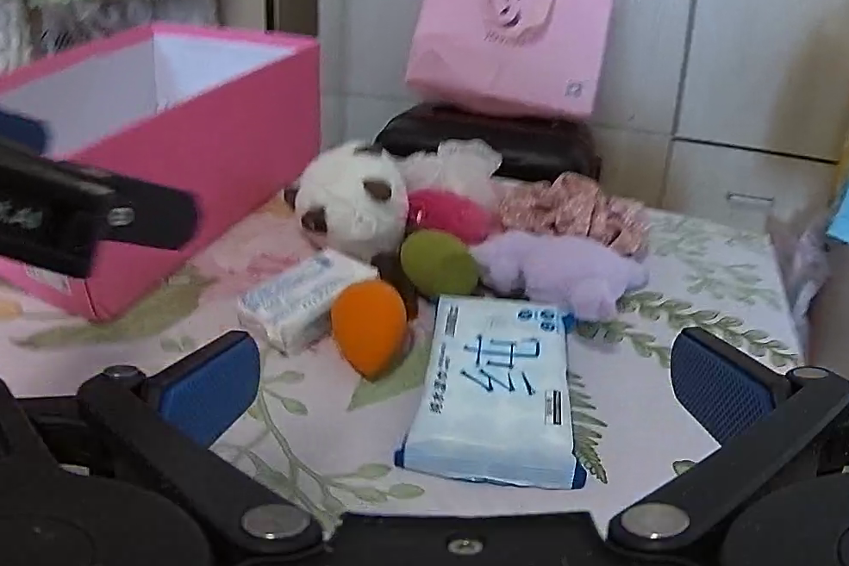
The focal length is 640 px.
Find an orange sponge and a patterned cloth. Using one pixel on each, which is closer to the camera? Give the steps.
Orange sponge: pixel (370, 326), depth ≈ 32.5 cm
Patterned cloth: pixel (575, 210), depth ≈ 42.8 cm
Depths: 32.5 < 42.8
Closer to the camera: orange sponge
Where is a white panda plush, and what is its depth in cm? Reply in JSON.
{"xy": [355, 202], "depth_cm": 39.6}
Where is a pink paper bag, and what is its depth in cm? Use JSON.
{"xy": [510, 38], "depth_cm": 101.5}
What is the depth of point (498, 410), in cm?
28.5
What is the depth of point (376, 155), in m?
0.42
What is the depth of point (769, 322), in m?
0.39
